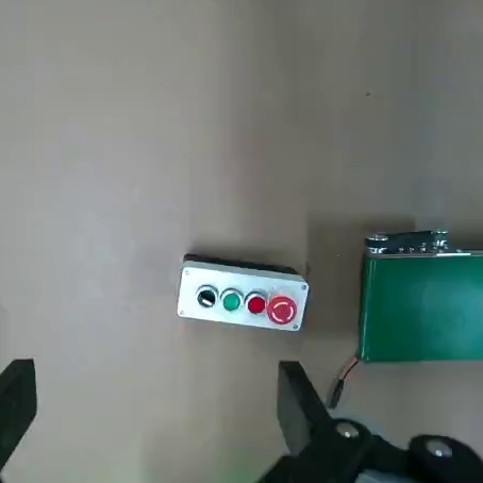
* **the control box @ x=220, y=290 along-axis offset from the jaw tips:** 15 inches
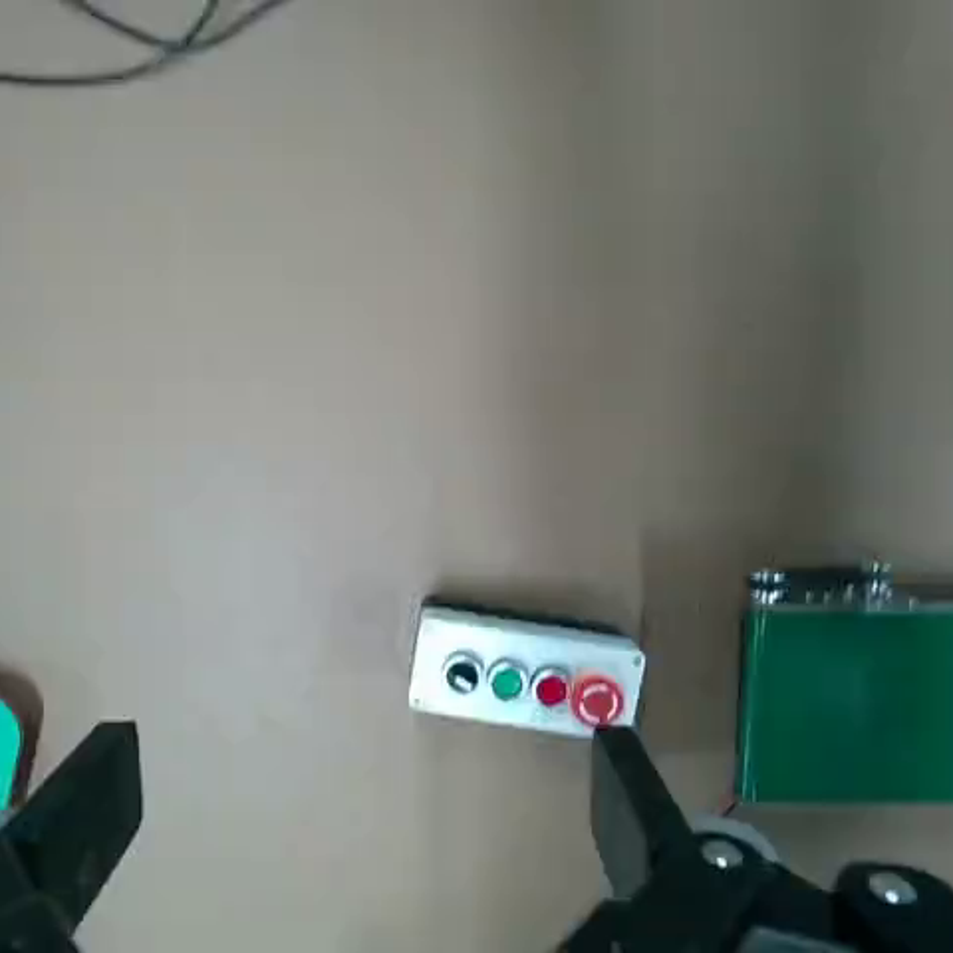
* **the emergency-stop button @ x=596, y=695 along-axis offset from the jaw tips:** 15 inches
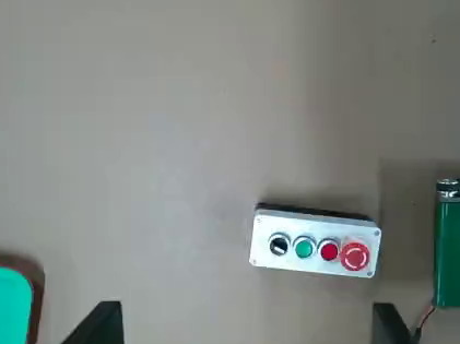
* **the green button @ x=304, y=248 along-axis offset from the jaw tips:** 15 inches
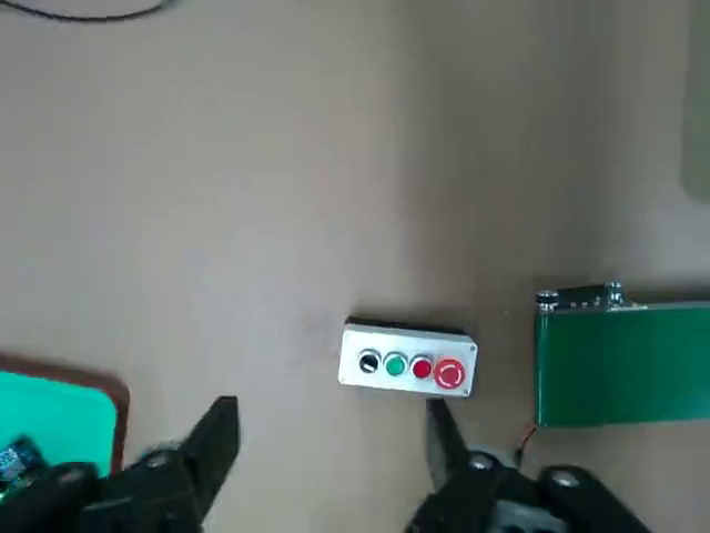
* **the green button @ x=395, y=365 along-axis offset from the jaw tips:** 15 inches
